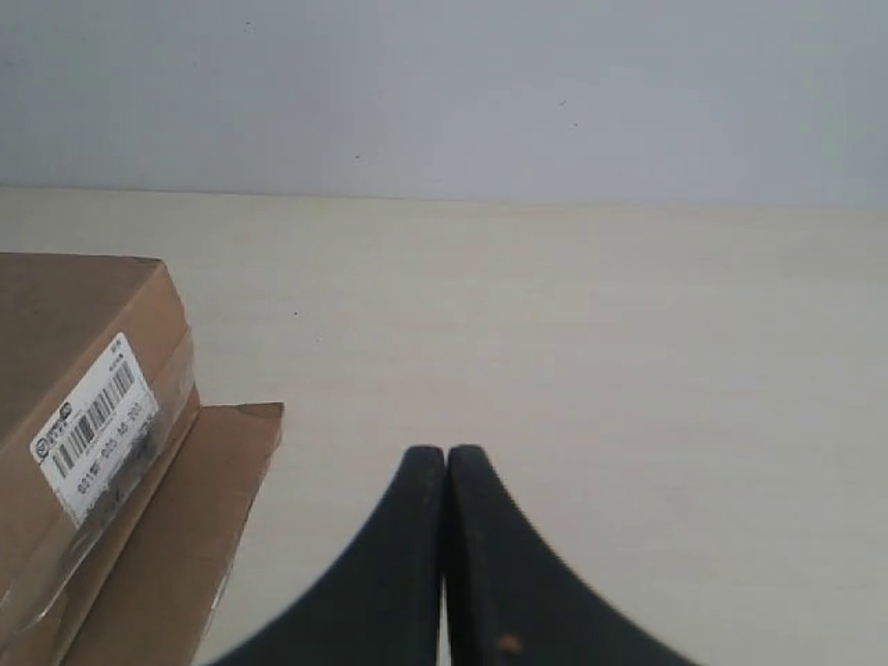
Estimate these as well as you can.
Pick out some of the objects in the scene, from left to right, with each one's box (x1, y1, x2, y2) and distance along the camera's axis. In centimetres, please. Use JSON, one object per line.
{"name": "brown cardboard box", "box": [0, 254, 193, 652], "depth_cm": 29.7}
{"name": "brown cardboard box", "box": [0, 388, 200, 666], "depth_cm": 26.9}
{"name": "brown cardboard box", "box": [62, 404, 283, 666], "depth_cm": 30.7}

